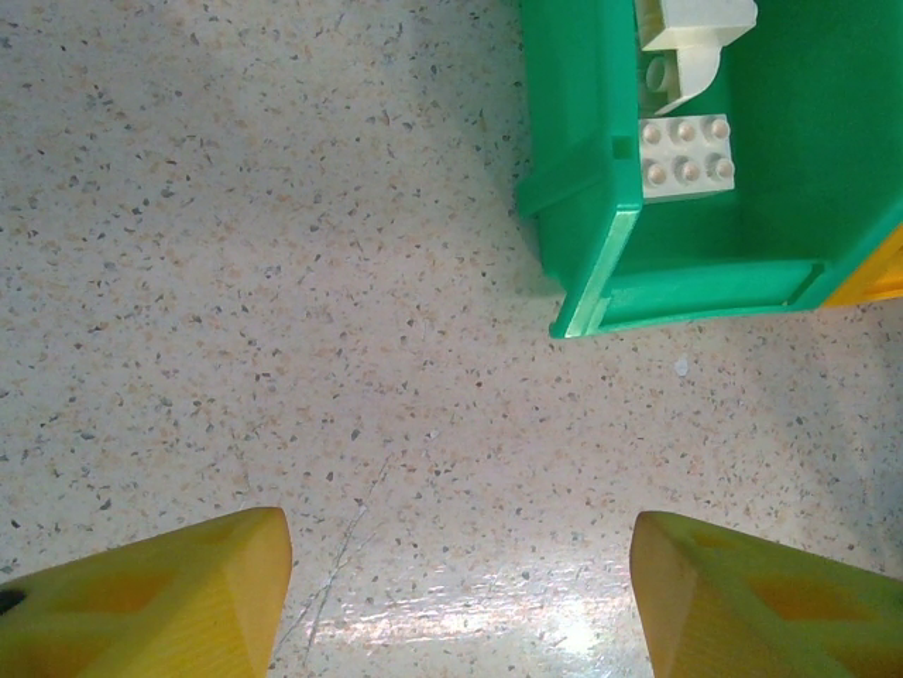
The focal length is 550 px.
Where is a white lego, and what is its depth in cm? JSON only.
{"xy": [685, 151], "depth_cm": 22.3}
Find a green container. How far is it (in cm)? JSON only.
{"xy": [807, 88], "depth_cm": 21.4}
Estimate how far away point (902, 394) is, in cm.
28.4
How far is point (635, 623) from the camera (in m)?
0.249
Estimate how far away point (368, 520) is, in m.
0.219
